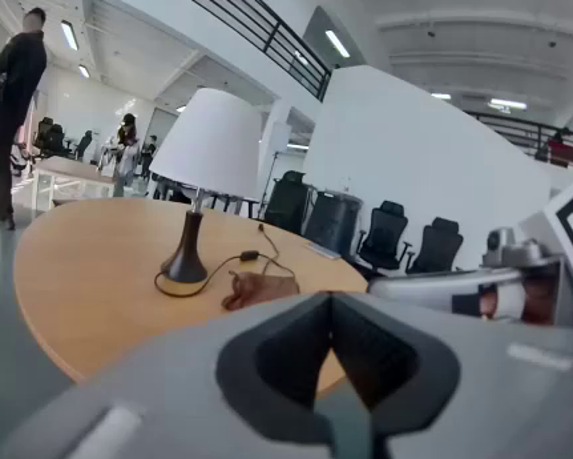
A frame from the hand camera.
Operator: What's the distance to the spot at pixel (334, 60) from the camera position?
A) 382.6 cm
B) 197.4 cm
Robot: A
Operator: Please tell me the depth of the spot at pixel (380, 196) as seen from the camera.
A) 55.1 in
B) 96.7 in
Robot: B
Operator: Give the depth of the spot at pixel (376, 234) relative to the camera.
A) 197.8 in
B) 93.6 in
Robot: B
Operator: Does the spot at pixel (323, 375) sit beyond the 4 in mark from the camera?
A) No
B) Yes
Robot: B
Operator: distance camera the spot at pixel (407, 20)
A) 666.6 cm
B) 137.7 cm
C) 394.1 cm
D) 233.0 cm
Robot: D
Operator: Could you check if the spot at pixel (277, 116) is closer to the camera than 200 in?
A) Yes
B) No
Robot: A
